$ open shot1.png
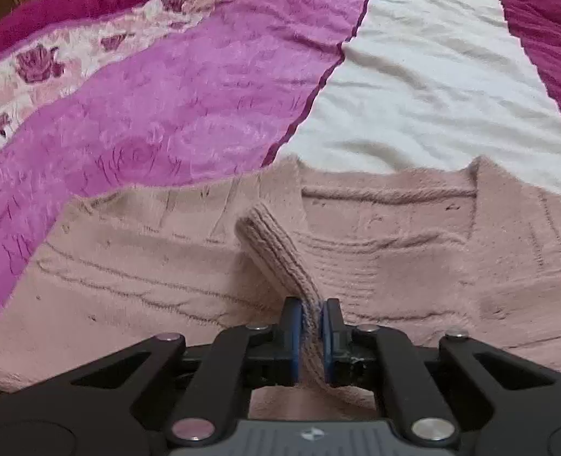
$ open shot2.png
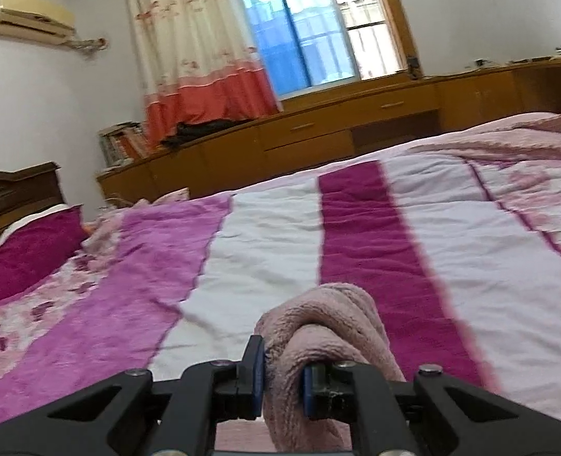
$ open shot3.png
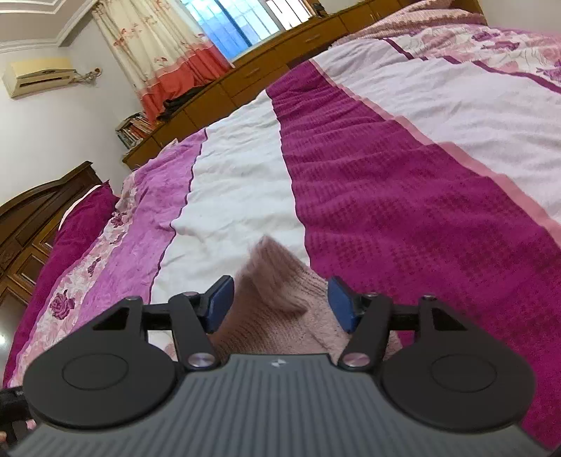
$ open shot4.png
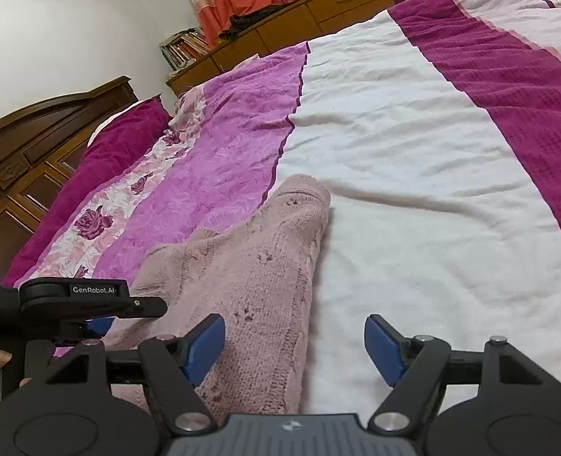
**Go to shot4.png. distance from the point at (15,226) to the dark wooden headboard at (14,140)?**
0.462 meters or so.

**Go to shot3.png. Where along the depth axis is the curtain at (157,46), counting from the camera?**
Looks like 1.853 meters.

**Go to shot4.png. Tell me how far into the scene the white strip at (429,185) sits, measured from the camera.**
Maybe 0.270 meters.

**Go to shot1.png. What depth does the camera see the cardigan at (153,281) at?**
About 0.227 meters.

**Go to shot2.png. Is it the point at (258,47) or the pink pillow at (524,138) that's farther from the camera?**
The point at (258,47) is farther.

